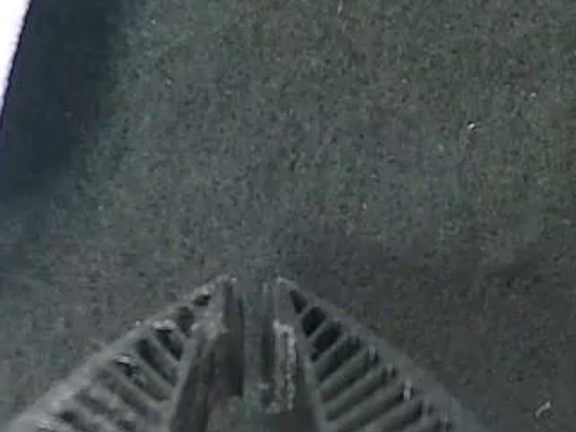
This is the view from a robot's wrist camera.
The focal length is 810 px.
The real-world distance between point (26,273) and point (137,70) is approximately 4 cm.
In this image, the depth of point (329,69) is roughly 15 cm.
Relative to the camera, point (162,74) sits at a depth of 15 cm.
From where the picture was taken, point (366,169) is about 15 cm away.
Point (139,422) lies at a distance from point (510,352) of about 8 cm.
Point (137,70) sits 15 cm from the camera.
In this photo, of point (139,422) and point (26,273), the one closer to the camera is point (139,422).
